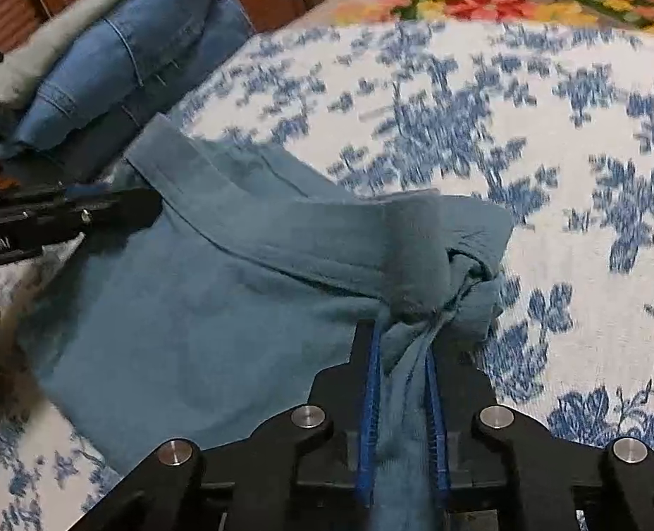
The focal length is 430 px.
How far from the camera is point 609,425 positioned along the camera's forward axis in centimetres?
11.3

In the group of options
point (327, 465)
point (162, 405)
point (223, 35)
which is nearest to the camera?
point (327, 465)

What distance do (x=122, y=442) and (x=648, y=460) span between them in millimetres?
173

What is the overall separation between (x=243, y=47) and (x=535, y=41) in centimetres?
27.8

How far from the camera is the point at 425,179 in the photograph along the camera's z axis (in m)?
0.207

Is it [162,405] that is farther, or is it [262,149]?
[262,149]

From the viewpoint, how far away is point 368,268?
14.8cm

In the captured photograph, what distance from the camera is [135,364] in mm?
170

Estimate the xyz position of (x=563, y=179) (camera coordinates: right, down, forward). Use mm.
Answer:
(106, -38, 177)

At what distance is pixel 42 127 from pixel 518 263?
314 millimetres

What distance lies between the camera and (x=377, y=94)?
0.882 ft

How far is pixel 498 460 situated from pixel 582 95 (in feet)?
0.719

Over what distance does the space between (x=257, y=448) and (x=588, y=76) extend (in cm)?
26.0

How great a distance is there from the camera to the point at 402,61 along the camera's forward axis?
0.286m

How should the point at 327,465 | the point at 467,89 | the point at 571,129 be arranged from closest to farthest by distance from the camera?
the point at 327,465 → the point at 571,129 → the point at 467,89

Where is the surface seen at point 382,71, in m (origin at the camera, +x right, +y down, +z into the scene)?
(0.036, -0.135, 0.286)

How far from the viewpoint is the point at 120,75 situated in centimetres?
28.8

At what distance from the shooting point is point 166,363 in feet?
0.544

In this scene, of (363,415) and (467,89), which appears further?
(467,89)

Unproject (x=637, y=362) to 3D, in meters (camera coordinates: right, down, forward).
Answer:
(0.103, 0.036, 0.120)

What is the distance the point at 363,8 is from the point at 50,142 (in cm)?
98.9

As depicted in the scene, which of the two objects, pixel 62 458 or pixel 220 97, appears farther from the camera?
pixel 220 97

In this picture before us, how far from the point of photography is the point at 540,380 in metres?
0.133
